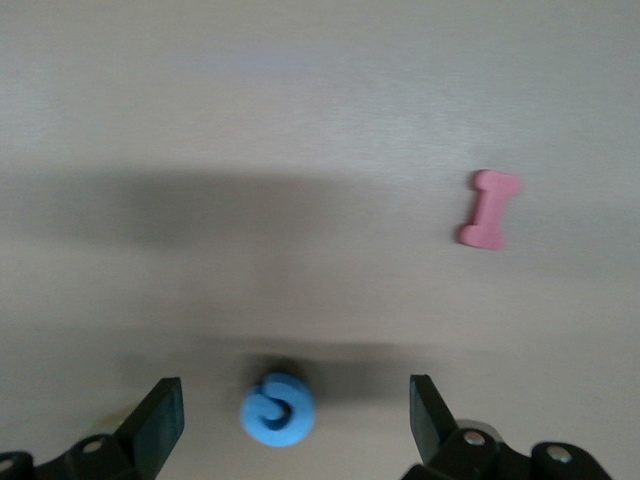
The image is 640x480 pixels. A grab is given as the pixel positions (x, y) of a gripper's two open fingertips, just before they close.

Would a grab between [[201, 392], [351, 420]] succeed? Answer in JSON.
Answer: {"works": true}

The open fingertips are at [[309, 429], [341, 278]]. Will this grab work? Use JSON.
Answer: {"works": false, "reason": "slips"}

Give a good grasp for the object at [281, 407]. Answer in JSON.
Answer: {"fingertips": [[220, 395], [334, 409]]}

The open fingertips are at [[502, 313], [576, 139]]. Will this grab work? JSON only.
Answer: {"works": false, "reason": "misses"}

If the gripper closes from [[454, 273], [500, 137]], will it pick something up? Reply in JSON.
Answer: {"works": true}

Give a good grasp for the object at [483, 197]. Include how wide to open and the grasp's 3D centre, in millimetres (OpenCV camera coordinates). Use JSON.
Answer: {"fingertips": [[472, 261], [483, 154]], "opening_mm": 46, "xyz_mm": [67, -14, 165]}

